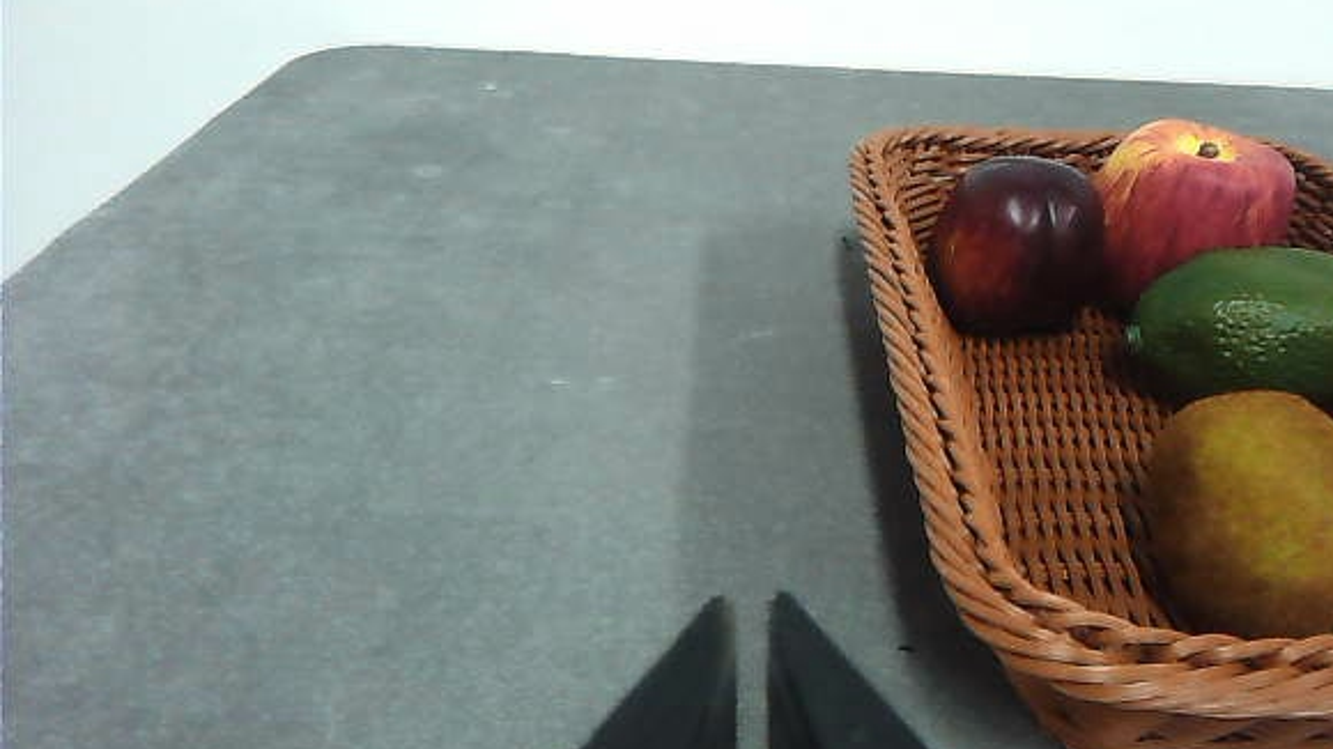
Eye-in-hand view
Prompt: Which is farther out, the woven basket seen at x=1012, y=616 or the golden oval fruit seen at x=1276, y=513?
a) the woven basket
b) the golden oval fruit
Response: b

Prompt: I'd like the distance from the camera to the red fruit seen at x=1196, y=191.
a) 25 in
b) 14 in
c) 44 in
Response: b

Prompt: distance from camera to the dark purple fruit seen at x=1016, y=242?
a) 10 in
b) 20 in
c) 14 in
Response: c

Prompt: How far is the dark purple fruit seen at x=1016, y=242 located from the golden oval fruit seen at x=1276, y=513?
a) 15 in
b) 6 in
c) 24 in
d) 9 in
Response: b

